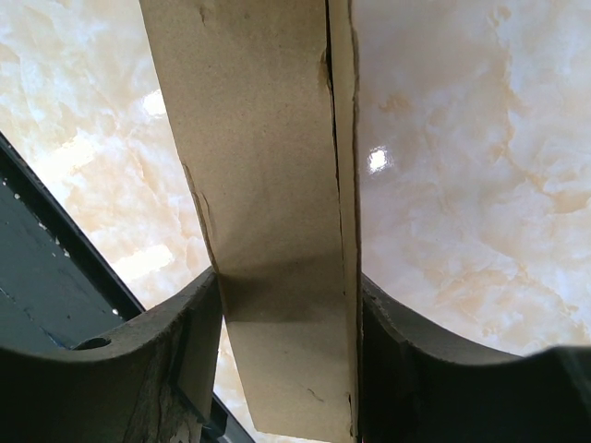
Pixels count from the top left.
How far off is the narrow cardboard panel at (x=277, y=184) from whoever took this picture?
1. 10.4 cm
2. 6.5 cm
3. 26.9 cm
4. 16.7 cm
1. 10.4 cm
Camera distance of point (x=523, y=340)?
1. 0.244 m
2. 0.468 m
1. 0.244 m
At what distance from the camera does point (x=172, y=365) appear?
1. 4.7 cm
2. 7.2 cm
2. 7.2 cm
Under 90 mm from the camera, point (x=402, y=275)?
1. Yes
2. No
2. No
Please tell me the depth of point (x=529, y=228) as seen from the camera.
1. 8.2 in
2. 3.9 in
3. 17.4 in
1. 8.2 in
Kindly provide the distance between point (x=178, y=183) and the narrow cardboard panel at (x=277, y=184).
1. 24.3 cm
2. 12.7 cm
2. 12.7 cm
